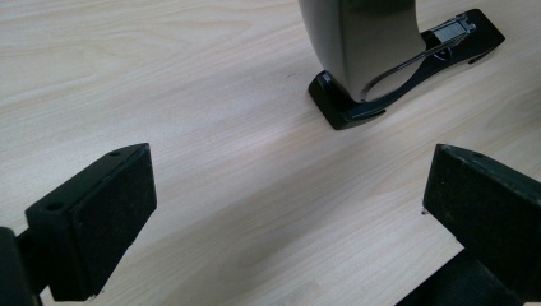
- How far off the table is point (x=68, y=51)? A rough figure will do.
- It's 0 cm up.
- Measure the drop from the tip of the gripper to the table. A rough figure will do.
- The drop is 8 cm.
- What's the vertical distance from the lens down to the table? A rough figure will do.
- The camera is at 18 cm.
